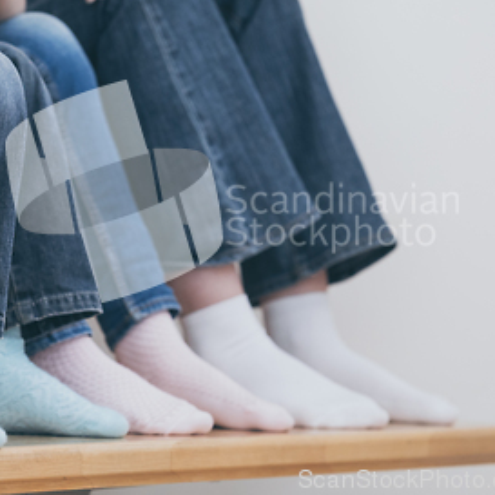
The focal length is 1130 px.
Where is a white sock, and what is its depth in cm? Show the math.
Position in the image: (274, 368)
Opposite edges: (189, 314), (378, 427)
Apparent size = sqrt((378 - 189)^2 + (427 - 314)^2) = 220 px
Real size: about 23.0 cm
Depth = focal length * real size / apparent size = 1130 * 23.0 / 220 = 118.1 cm
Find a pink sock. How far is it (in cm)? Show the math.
Position in the image: (120, 388)
Opposite edges: (42, 350), (205, 432)
Apparent size = sqrt((205 - 42)^2 + (432 - 350)^2) = 182 px
Real size: about 17.1 cm
Depth = focal length * real size / apparent size = 1130 * 17.1 / 182 = 106.2 cm
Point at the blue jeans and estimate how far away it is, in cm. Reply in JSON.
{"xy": [234, 111], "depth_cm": 122.5}
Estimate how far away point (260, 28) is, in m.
1.368
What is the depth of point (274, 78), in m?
1.360
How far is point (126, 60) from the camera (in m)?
1.247
